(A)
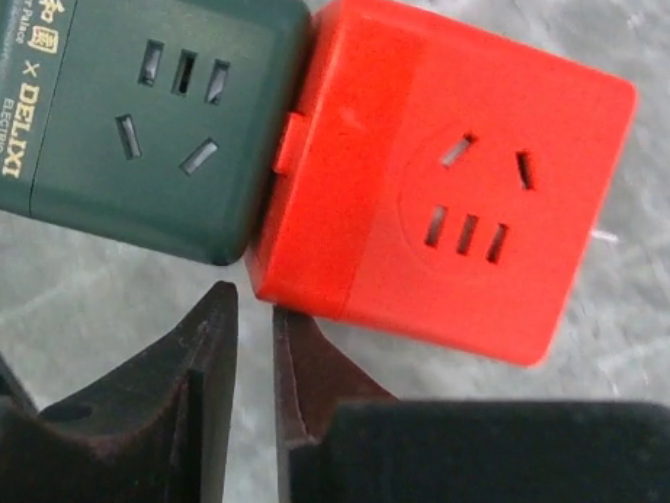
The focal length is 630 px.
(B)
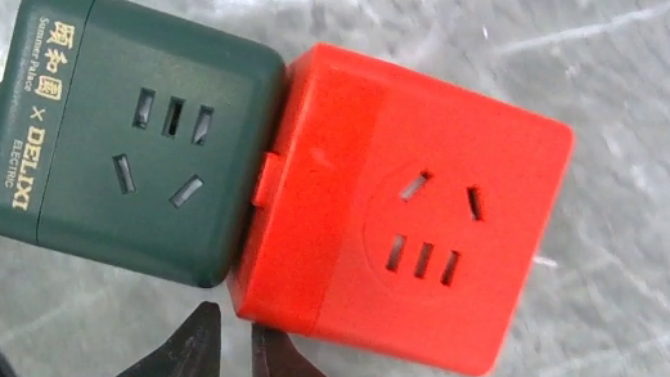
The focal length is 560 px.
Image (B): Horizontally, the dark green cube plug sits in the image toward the left.
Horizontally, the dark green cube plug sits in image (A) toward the left.
